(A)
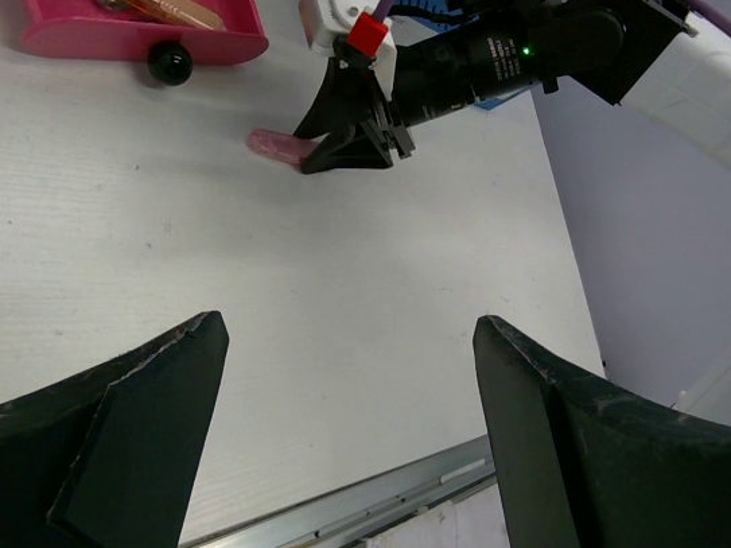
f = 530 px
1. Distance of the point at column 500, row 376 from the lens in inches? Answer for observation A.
4.8
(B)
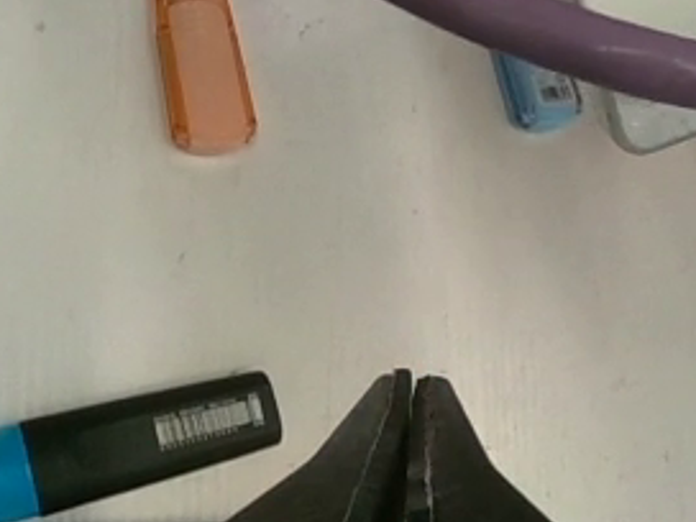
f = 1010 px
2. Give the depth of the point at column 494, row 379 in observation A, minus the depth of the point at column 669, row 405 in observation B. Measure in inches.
-9.6
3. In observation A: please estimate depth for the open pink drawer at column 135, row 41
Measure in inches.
13.8
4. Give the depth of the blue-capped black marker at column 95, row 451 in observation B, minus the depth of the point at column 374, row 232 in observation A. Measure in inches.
-8.7
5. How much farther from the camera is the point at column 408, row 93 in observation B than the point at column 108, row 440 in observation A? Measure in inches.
11.1
